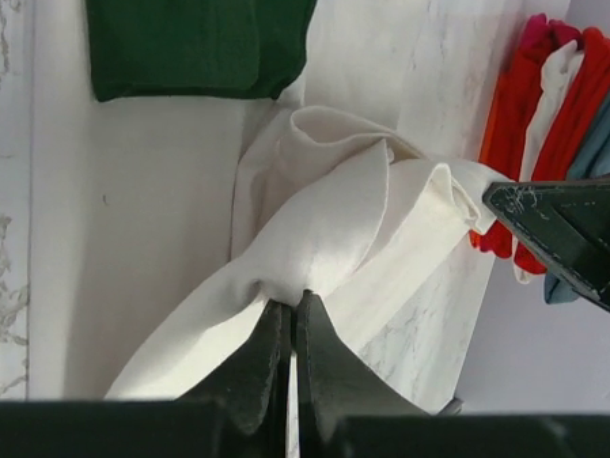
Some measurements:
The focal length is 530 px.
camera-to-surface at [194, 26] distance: 183 mm
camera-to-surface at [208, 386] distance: 82 mm
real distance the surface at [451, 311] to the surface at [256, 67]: 506 mm
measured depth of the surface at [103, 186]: 195 mm
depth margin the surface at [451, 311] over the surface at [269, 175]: 401 mm
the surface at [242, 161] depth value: 247 mm
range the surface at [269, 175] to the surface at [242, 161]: 16 mm
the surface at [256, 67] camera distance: 206 mm
